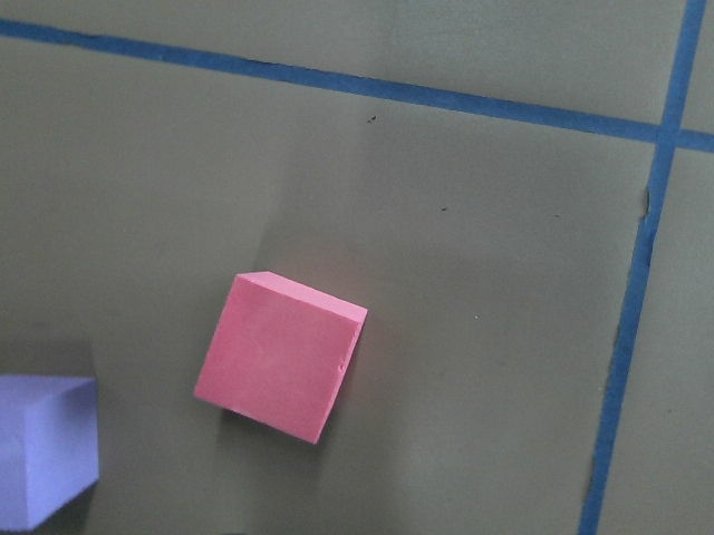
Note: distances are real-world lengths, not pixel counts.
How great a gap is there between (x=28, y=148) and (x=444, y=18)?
10.07 inches

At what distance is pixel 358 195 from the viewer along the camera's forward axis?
29.1 cm

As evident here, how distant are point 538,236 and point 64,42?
299 millimetres

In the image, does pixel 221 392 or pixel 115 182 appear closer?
pixel 221 392

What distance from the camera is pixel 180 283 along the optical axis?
301 millimetres

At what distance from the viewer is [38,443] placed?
0.258 metres

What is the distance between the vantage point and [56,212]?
1.009 feet

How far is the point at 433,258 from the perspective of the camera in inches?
11.34

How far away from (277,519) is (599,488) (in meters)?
0.181

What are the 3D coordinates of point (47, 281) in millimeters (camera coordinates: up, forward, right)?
(-9, 309, -186)

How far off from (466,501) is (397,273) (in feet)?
0.436

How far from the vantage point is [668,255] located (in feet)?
0.911

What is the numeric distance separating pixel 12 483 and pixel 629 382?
32.0 centimetres

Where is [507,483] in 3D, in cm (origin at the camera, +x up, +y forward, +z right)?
(-12.1, 28.6, 8.2)

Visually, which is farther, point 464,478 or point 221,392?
point 464,478

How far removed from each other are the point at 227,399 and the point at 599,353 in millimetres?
197

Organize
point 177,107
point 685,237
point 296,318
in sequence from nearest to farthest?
point 296,318 < point 685,237 < point 177,107

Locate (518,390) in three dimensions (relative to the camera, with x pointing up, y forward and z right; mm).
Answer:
(-69, 285, 88)

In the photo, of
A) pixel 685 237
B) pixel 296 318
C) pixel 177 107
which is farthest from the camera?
pixel 177 107

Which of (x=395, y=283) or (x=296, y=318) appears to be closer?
(x=296, y=318)

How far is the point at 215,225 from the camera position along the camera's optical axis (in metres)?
0.299

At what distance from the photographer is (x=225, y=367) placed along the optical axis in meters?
0.239

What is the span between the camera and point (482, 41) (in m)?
0.284
